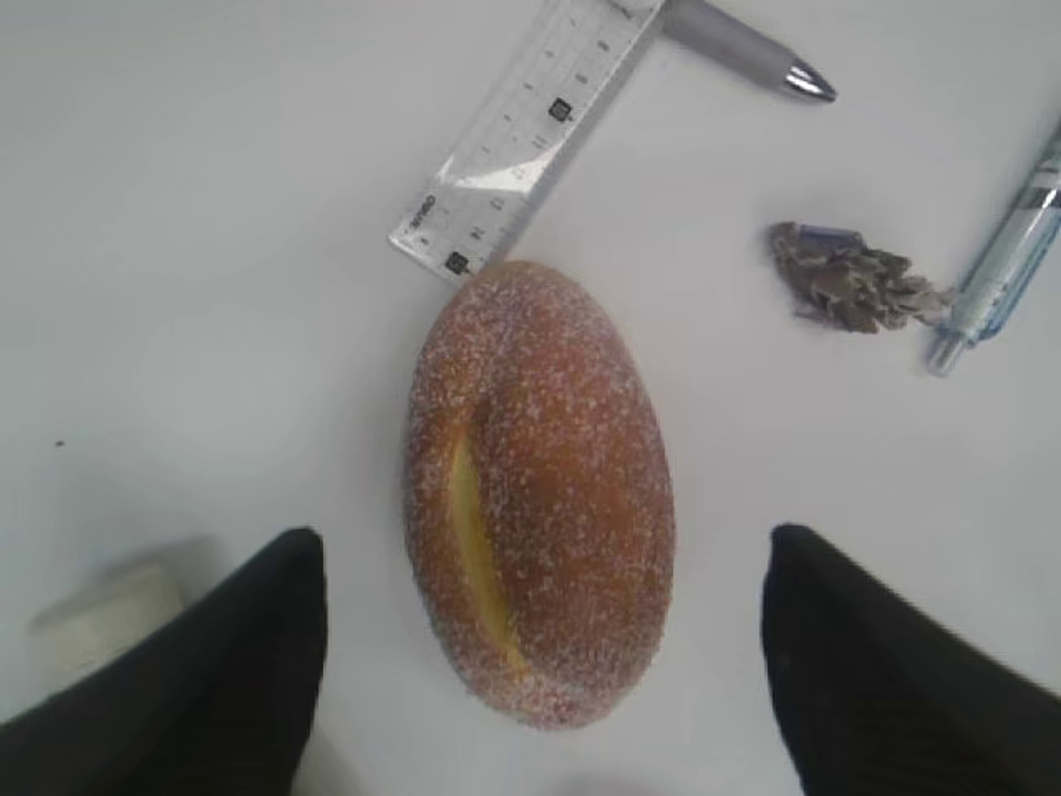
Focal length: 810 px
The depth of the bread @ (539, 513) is 168 mm.
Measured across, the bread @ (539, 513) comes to 57 mm.
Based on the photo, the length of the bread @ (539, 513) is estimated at 108 mm.
